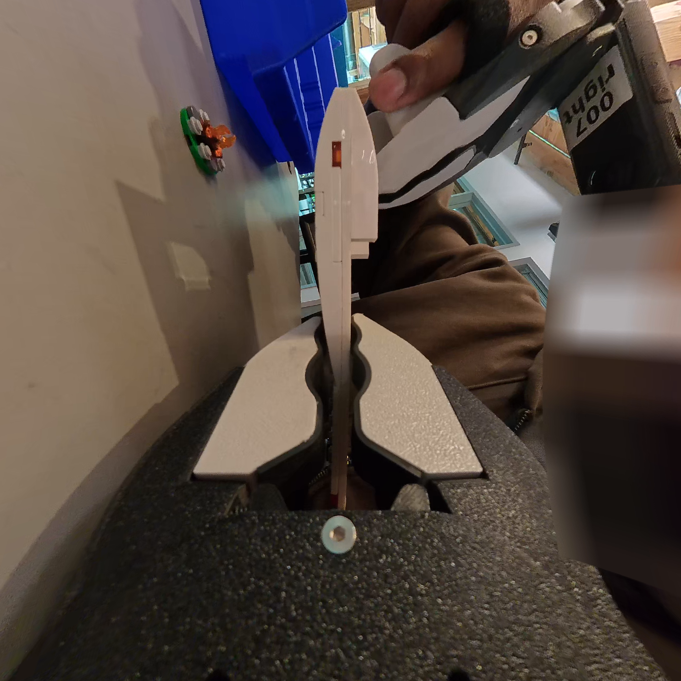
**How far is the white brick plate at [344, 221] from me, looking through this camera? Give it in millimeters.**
~99 mm

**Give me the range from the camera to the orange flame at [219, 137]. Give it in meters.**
~0.162 m

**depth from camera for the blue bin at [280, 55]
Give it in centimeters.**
~20.9 cm

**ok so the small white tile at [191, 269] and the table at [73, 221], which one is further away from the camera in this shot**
the small white tile

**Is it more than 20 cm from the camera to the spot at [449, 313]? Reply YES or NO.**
YES

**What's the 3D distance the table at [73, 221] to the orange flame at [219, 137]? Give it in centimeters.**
~11.8 cm

